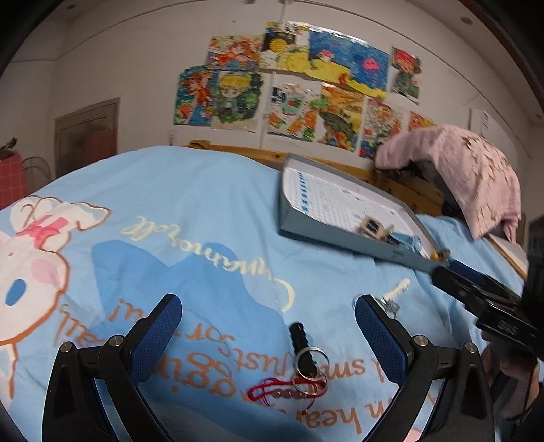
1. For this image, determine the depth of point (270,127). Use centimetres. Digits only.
102.9
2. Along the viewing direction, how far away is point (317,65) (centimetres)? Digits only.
83.4
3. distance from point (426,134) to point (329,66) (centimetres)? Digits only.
65.7
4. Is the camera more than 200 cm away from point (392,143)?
no
